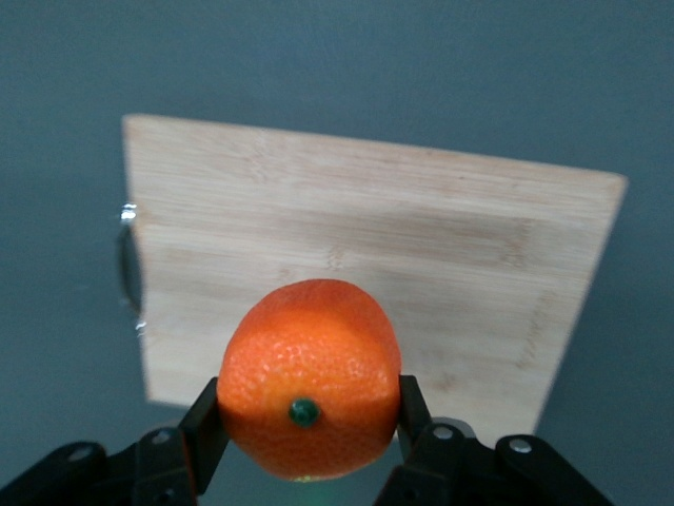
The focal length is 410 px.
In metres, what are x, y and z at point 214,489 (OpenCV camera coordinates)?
(-0.125, 0.231, 0.403)

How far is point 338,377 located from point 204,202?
204mm

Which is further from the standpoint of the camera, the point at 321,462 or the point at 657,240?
the point at 657,240

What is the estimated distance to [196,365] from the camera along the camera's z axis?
341mm

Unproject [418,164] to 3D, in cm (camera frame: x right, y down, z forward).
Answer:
(5.1, -6.1, 26.7)

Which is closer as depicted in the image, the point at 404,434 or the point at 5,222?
the point at 404,434

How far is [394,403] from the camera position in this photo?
13.6 cm

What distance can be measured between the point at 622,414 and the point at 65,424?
50.2 centimetres

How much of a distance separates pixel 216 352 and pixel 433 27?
0.28 meters

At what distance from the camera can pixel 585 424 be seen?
0.34 m

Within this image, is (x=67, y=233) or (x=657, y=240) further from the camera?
(x=67, y=233)

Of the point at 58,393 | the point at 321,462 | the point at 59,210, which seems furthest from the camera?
the point at 58,393

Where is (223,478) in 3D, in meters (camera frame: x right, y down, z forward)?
(-0.114, 0.216, 0.396)

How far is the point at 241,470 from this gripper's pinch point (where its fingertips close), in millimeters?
281

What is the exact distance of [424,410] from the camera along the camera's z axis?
129mm

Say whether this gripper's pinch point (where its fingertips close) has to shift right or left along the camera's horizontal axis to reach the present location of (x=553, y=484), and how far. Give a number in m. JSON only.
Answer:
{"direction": "right", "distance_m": 0.058}

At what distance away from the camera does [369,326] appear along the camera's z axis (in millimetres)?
143

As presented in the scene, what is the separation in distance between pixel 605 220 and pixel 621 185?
0.03 metres

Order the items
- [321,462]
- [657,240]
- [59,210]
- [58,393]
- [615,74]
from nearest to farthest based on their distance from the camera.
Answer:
[321,462]
[615,74]
[657,240]
[59,210]
[58,393]

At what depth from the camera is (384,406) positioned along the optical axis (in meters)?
0.13

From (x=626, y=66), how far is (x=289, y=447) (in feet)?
0.94

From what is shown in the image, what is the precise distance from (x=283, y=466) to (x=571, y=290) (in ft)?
0.81

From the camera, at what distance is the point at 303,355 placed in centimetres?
12.7

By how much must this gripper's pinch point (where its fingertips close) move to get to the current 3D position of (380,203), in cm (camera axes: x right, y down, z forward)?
(3.8, -9.9, 11.4)

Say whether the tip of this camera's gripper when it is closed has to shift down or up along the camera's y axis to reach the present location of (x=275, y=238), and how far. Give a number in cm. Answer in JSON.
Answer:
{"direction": "up", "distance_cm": 7.6}

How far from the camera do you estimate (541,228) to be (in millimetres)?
275

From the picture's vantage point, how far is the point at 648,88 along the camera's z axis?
0.25m
